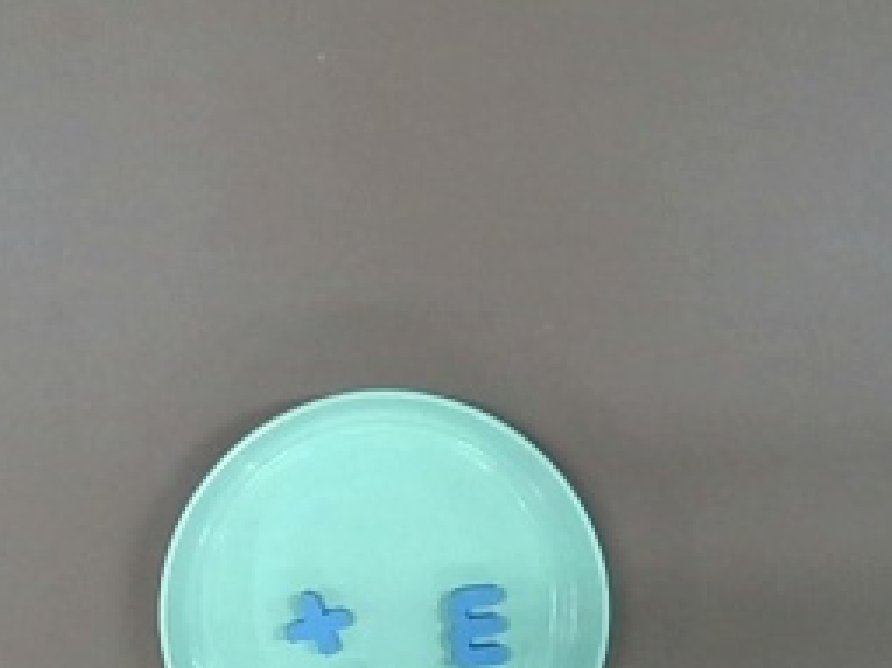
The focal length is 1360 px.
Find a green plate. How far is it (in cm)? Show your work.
Position in the image: (379, 585)
Opposite edges: (162, 613), (606, 613)
Span in the image = 606 - 162 = 444 px
Physical span ≈ 19.9 cm
Distance from the camera = focal length × physical span / span in the image = 1360 × 19.9 / 444 = 61.0 cm
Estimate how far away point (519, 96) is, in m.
0.621
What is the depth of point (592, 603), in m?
0.605
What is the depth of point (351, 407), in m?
0.604
